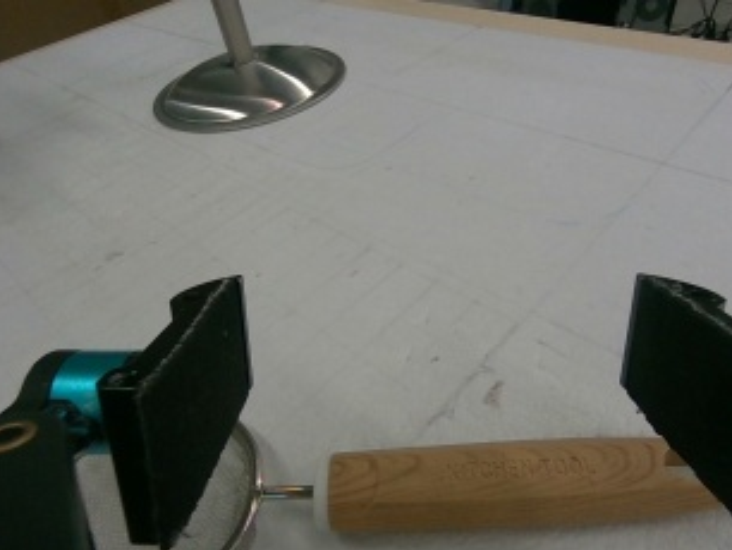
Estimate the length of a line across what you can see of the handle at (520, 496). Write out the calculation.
True span ≈ 2.2 cm
Edges: (518, 440), (522, 529)
Apparent span = √((522 - 518)² + (529 - 440)²) = 89 px
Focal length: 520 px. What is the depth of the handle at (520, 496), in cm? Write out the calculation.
Distance from the camera = focal length · true span / apparent span = 520 · 2.2 / 89 = 12.9 cm
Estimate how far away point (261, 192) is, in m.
0.287
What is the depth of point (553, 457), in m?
0.139
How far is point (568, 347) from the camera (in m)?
0.185
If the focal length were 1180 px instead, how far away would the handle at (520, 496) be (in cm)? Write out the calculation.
Distance from the camera = focal length · true span / apparent span = 1180 · 2.2 / 89 = 29.2 cm
